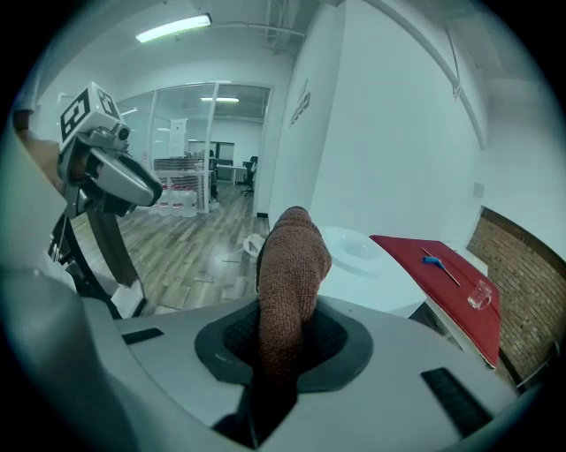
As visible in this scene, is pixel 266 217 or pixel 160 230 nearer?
pixel 160 230

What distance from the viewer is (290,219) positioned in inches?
4.11

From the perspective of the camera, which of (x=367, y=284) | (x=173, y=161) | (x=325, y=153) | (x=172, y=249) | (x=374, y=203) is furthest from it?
(x=173, y=161)

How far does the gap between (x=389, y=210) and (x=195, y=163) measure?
9.081 feet

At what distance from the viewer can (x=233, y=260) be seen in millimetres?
1351

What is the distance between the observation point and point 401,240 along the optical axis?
0.683 meters

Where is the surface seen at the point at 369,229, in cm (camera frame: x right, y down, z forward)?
(43.9, 1.1, 63.4)

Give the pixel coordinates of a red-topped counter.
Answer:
(433, 266)

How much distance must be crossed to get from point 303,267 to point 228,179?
5.586 metres

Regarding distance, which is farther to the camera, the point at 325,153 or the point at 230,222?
the point at 230,222

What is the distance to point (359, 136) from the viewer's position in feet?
1.396

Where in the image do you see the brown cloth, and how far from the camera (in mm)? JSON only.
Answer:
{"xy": [287, 266], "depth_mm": 78}

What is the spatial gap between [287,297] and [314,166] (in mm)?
542

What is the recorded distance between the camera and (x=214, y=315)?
6.0 centimetres

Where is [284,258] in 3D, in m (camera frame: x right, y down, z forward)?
(-0.001, 0.020, 0.082)

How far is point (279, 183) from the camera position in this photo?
1.417 metres

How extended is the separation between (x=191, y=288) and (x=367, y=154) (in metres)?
1.478

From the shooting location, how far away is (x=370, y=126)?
0.410 m

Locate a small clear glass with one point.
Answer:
[479,296]

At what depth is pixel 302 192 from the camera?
2.068ft
